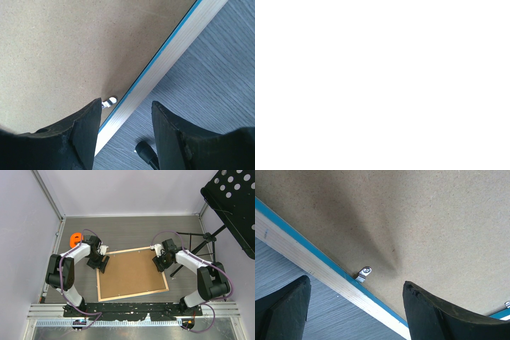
Question: Tell me if the brown backing board at (437,221) is further right than the fingers. Return a boolean.
Answer: true

Question: How much does the wrist need to advance for the fingertips to be even with the brown backing board at (437,221)?
Answer: 0.027 m

Question: Where along the depth axis is the pale wood rail at (286,242), counting from the camera?
Answer: 0.116 m

Question: L/R offset to the pale wood rail at (286,242) from the tips?
Answer: left: 0.044 m

Question: Tell the distance of the fingers tips to the small metal clip at (364,273).
Answer: 0.015 m

